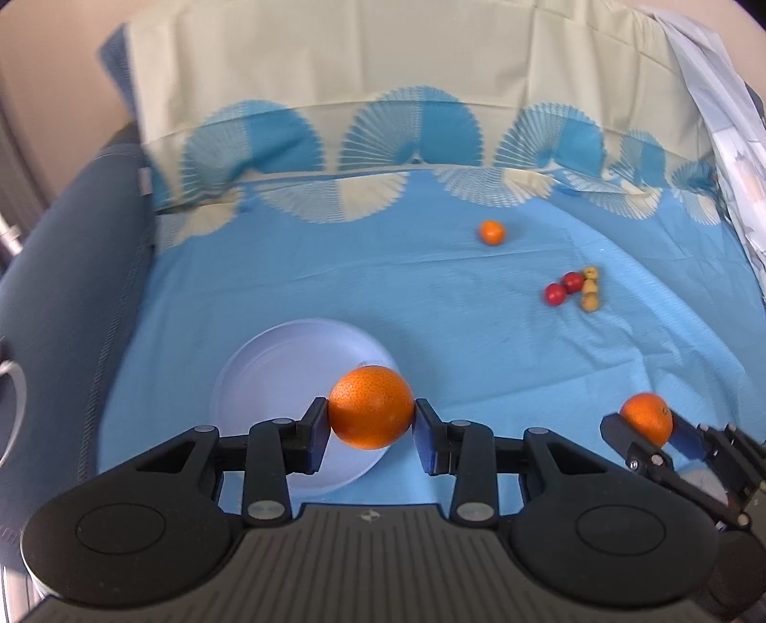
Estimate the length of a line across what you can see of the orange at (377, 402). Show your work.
True span ≈ 3.3 cm
Endpoints: (335, 433), (405, 382)
Span in pixels = √((405 − 335)² + (433 − 382)²) = 87 px
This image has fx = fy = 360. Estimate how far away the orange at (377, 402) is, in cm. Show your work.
Distance from the camera = focal length × true span ÷ span in pixels = 360 × 3.3 ÷ 87 = 13.7 cm
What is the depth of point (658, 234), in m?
0.527
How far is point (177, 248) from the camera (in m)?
0.512
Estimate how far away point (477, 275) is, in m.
0.468
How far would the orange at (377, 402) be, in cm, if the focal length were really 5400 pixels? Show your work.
Distance from the camera = focal length × true span ÷ span in pixels = 5400 × 3.3 ÷ 87 = 204.8 cm
